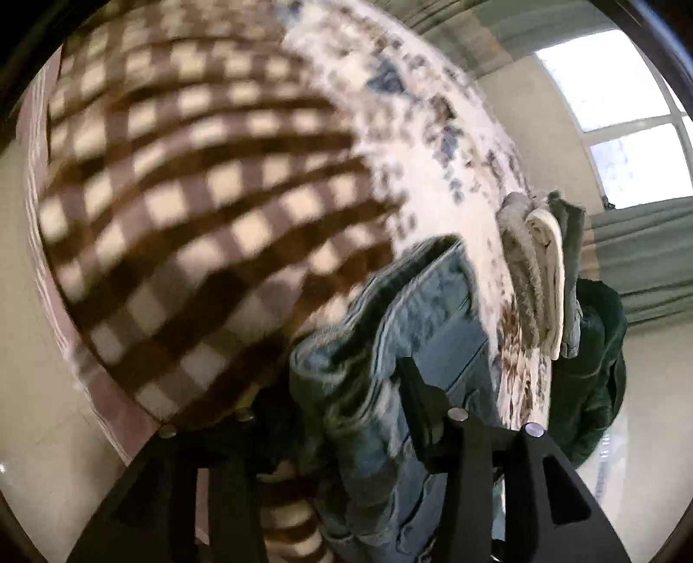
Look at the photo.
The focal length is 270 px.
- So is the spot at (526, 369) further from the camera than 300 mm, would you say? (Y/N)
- Y.
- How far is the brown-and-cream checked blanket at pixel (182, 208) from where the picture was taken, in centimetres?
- 9.6 cm.
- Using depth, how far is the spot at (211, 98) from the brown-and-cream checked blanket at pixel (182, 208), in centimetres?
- 7.3 cm.
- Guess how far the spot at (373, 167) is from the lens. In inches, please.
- 7.4 in.
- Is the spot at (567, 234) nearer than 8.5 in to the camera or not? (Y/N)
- N.
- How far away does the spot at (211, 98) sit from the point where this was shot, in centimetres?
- 10.4 cm.
